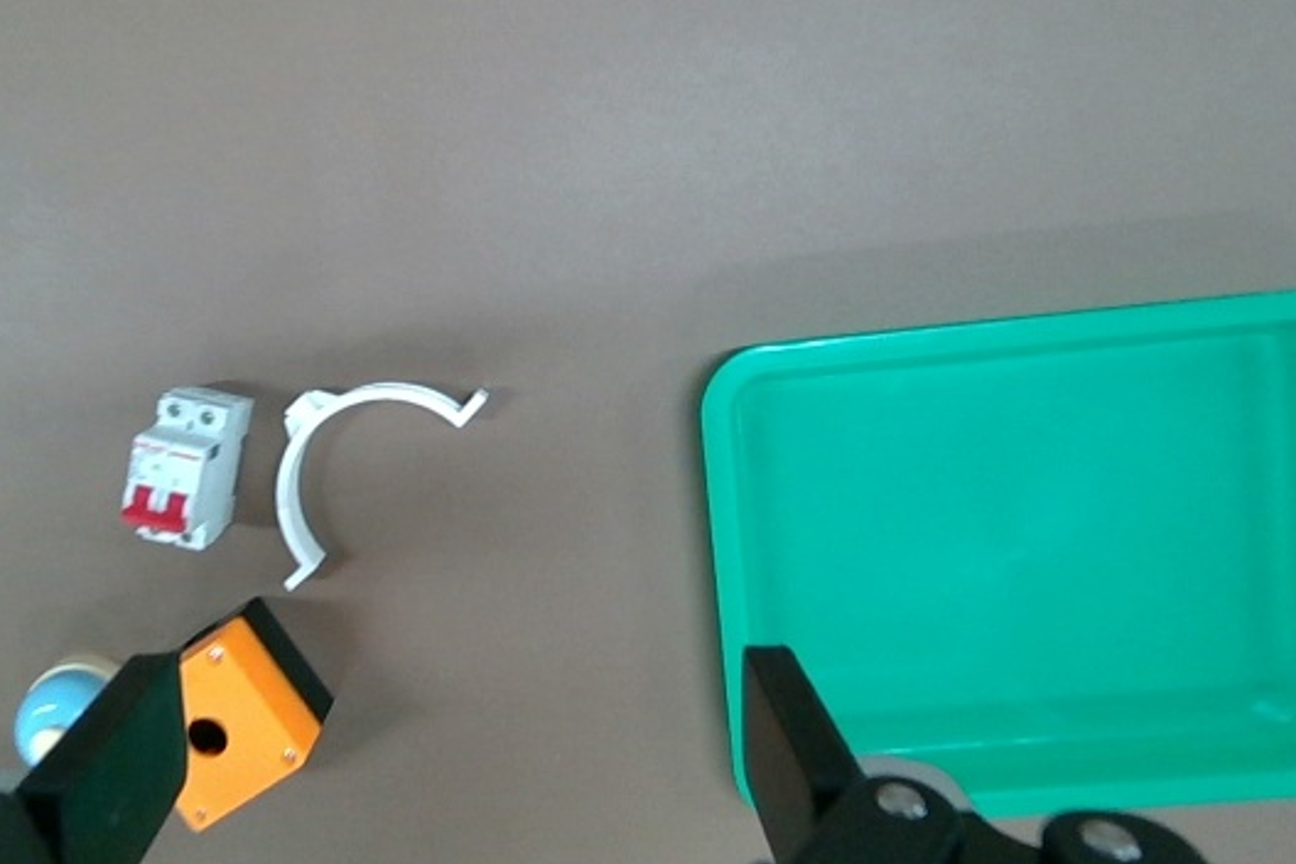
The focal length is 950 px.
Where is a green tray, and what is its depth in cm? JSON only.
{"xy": [1019, 536], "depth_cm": 51.2}
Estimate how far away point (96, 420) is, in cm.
53.6
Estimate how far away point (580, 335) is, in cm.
51.6
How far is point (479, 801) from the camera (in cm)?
54.6
